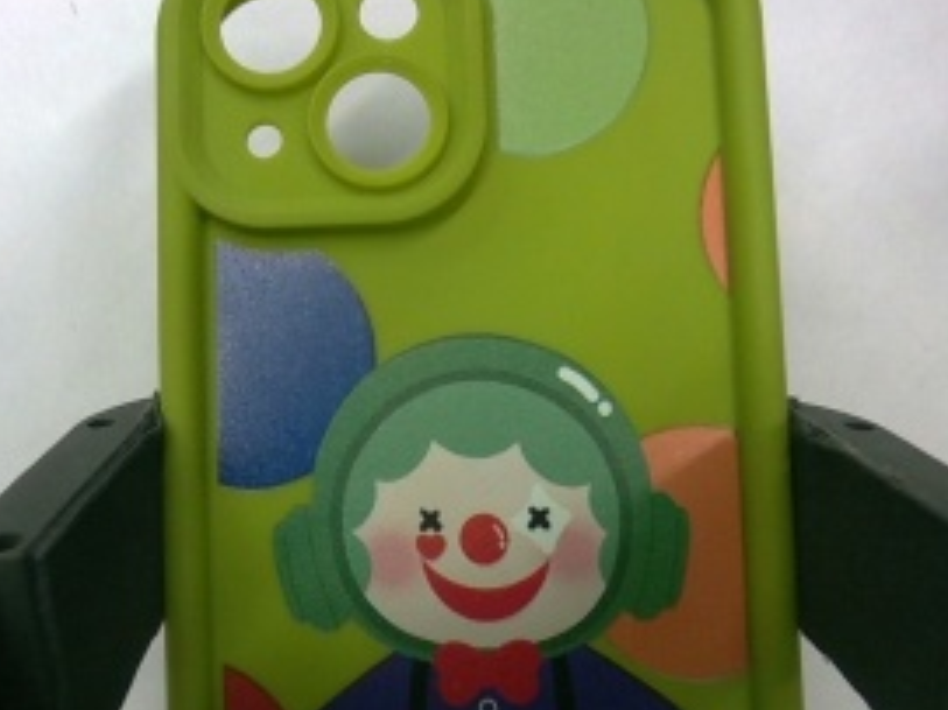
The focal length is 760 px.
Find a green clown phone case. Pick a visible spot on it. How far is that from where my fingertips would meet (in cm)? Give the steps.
Where the fingertips would meet: pixel (470, 439), depth ~ 11.4 cm
Green clown phone case: pixel (480, 571), depth ~ 8.2 cm
Forward = object depth - fingertip depth = 8.2 - 11.4 = -3.2 cm
Right of the fingertips ~ -0.1 cm
Down from the fingertips ~ 1.2 cm
Total distance = sqrt(forward**2 + right**2 + down**2) = sqrt((-3.2)**2 + (-0.1)**2 + 1.2**2) = 3.4 cm
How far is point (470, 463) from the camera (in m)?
0.083
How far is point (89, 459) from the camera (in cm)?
7.6
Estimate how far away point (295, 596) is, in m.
0.083
